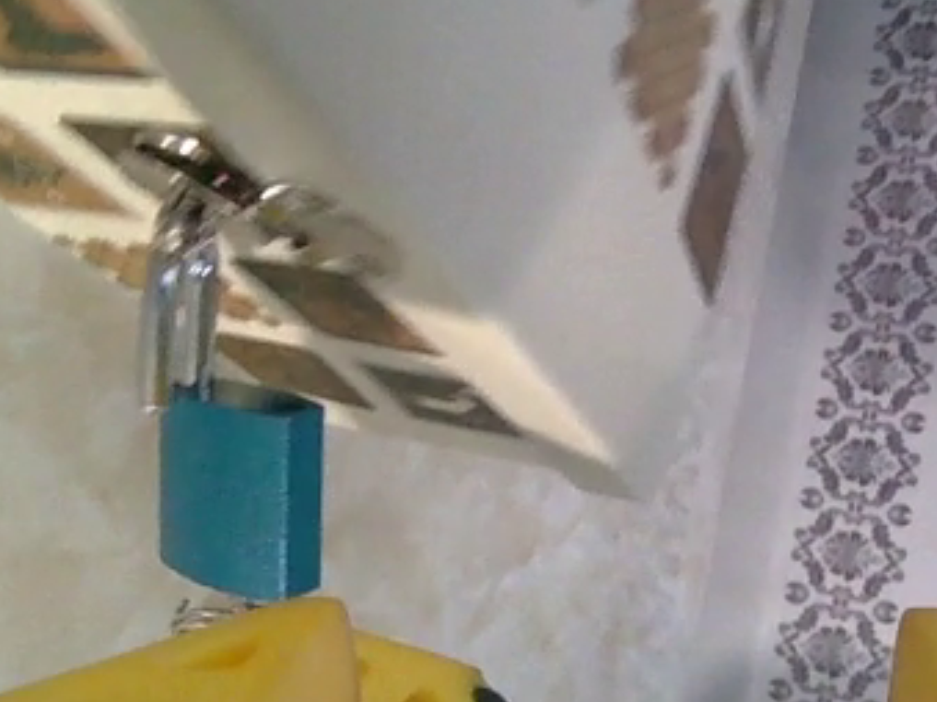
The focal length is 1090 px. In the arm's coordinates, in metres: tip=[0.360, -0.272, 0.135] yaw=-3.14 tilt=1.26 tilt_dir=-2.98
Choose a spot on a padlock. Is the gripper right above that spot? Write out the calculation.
Padlock: at (241, 490)
Going straight down, the gripper lands at: (284, 584)
Offset right in the picture ≈ 0.024 m (measured in the arm's xy plane; from this camera angle, the point appears left of the landing spot)
Offset up in the picture ≈ -0.007 m (measured in the arm's xy plane; from this camera angle, the point appears above the landing spot)
Picture right, in the arm's axes = (cos(yaw), sin(yaw)) = (cos(-3.14), sin(-3.14)) = (-1.000, -0.002)
Picture up, in the arm's axes = (-sin(yaw), cos(yaw)) = (0.002, -1.000)
Move = offset right × picture right + offset up × picture up = 0.024 × (-1.000, -0.002) + (-0.007) × (0.002, -1.000) = (-0.024, 0.007) m
New position = tip + move = (0.360, -0.272) + (-0.024, 0.007) = (0.336, -0.265) m
Distance to move = √((-0.024)² + 0.007²) = 0.025 m
Lined up (within 0.02 m)? 0.025 ≥ 0.02, so no
